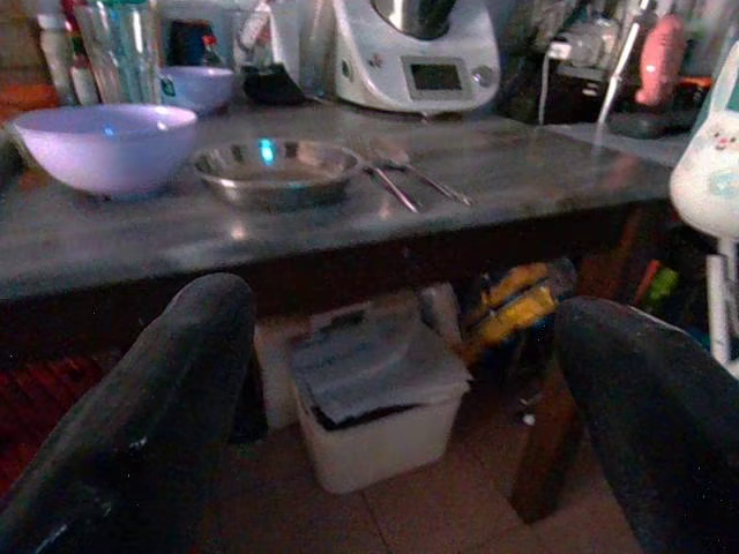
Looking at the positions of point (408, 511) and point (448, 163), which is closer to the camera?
point (448, 163)

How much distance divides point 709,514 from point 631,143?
787mm

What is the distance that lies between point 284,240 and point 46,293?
0.550ft

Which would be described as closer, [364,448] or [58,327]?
[58,327]

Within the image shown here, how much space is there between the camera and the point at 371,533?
0.90 m

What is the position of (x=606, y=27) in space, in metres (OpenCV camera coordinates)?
(0.443, -0.475, 0.887)

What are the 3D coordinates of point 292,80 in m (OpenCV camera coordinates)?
(-0.156, -0.377, 0.899)

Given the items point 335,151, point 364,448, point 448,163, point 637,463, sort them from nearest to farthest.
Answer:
point 637,463 → point 335,151 → point 448,163 → point 364,448

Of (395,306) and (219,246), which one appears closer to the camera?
(219,246)

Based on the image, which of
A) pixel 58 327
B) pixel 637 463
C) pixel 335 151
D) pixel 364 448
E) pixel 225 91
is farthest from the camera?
pixel 364 448

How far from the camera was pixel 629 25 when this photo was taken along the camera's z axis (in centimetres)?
84.4

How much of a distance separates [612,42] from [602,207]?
0.57 m

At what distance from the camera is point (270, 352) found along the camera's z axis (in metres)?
0.98

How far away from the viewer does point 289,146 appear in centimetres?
48.9

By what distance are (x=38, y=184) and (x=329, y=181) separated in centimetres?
29.3

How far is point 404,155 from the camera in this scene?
1.788 feet

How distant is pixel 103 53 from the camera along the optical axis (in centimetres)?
59.3

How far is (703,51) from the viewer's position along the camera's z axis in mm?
923

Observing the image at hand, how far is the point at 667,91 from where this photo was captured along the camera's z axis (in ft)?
2.77

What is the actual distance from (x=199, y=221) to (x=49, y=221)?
0.405 ft

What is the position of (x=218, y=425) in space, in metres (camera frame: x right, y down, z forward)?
(-0.026, 0.025, 0.078)

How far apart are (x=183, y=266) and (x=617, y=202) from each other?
0.44 metres

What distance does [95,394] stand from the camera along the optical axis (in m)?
0.06
